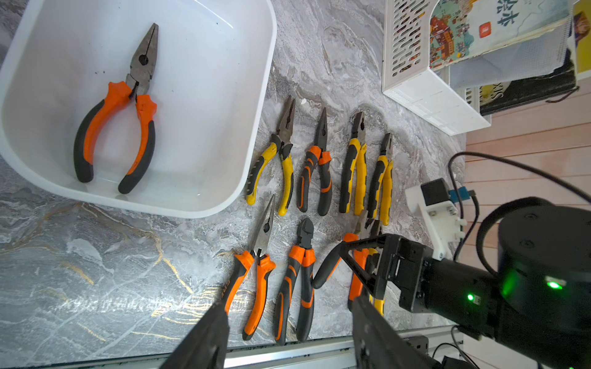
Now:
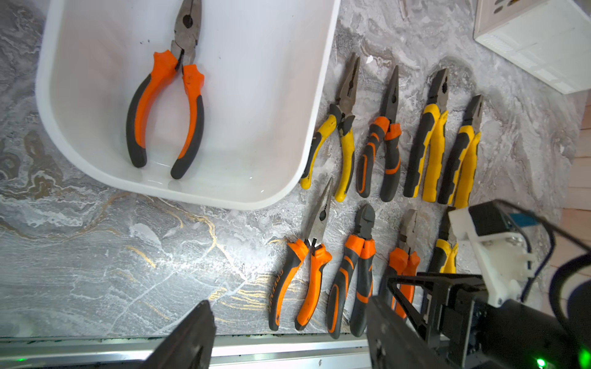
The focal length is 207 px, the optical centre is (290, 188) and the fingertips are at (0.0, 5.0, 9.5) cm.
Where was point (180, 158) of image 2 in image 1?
[129, 174]
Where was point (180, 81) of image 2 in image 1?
[133, 108]
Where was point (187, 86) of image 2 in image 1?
[140, 112]
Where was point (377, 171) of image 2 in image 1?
[315, 190]
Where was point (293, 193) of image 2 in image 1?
[240, 208]
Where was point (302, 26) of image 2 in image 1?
[246, 71]
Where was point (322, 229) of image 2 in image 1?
[266, 240]
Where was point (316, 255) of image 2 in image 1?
[261, 264]
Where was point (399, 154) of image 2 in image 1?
[330, 176]
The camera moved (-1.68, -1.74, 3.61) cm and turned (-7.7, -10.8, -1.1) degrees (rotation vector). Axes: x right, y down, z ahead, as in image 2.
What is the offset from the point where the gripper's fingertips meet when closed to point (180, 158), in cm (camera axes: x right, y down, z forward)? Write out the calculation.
In image 1: (129, 174)
Lens distortion: small, but non-square pixels can throw off triangulation
Depth ~ 17.2 cm
Right of the camera ~ -9.1 cm
Down from the camera ~ -2.3 cm
Offset = (right, down, depth) - fingertips = (-9.1, -2.3, 17.2) - (0.0, 5.0, 9.5) = (-9.1, -7.3, 7.7) cm
Between the fingers? no
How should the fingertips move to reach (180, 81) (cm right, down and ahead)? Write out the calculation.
In image 1: (133, 108)
Lens distortion: small
With the camera's turn undone = (133, 108) rotated by (7.7, 10.8, 1.1) degrees = (182, 83)
Parallax in x = 182 - 180 = 2 px, too small to triangulate
Depth ~ 18.9 cm
Right of the camera ~ -10.0 cm
Down from the camera ~ -9.2 cm
Offset = (right, down, depth) - fingertips = (-10.0, -9.2, 18.9) - (0.0, 5.0, 9.5) = (-10.0, -14.2, 9.4) cm
Between the fingers? no
